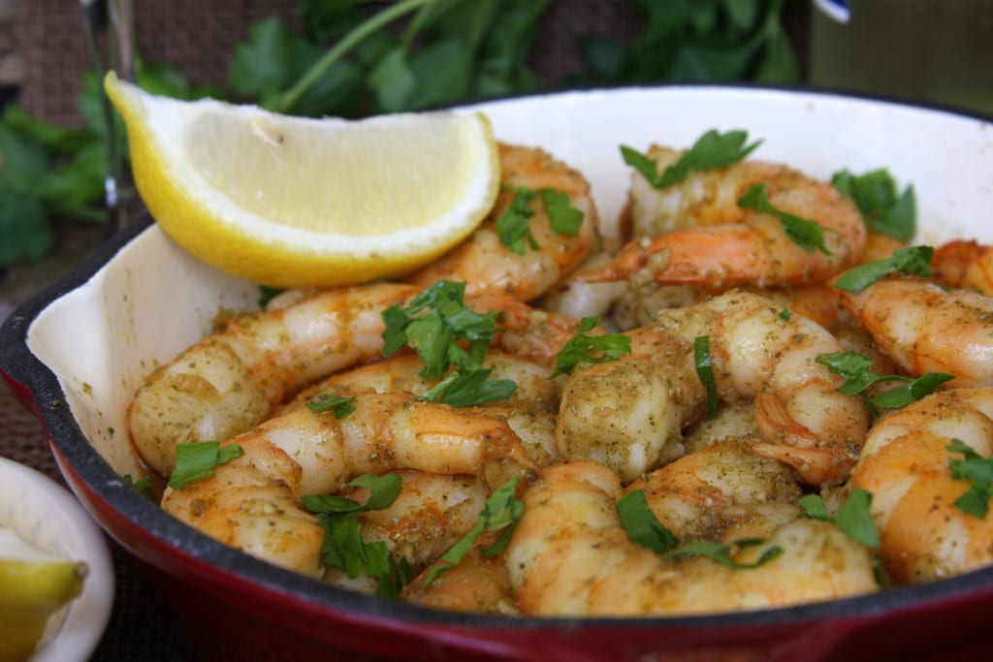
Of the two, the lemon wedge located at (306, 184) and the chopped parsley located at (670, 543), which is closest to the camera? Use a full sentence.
For the lemon wedge located at (306, 184) versus the chopped parsley located at (670, 543), closer to the camera is the chopped parsley.
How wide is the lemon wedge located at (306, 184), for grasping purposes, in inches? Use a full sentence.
The span of the lemon wedge located at (306, 184) from edge to edge is 1.3 inches.
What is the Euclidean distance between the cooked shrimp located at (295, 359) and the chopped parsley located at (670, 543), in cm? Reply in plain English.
Straight-line distance, the cooked shrimp located at (295, 359) to the chopped parsley located at (670, 543): 9.0 centimetres.
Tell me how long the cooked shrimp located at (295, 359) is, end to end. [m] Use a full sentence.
From one end to the other, the cooked shrimp located at (295, 359) is roughly 0.081 metres.
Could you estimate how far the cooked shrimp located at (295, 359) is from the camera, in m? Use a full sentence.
Measured from the camera, the cooked shrimp located at (295, 359) is 0.311 metres away.
